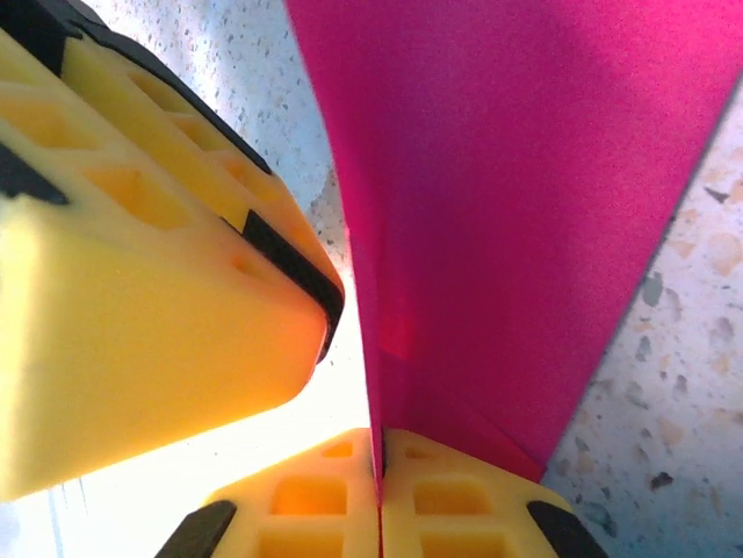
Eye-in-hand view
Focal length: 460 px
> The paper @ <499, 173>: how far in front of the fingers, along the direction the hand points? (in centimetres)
1.8
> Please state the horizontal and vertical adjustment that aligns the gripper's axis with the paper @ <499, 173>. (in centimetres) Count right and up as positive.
(2.2, 5.3)
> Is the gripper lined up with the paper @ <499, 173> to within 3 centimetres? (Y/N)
N.
